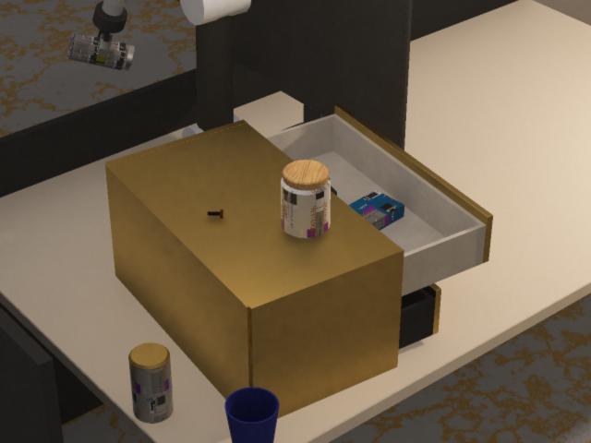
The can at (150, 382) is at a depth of 2.1 metres.
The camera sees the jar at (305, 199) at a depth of 2.1 metres.
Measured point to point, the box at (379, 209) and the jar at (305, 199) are 0.3 metres apart.
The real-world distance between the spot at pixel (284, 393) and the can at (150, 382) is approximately 0.2 metres.
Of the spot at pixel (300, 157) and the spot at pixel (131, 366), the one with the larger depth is the spot at pixel (300, 157).
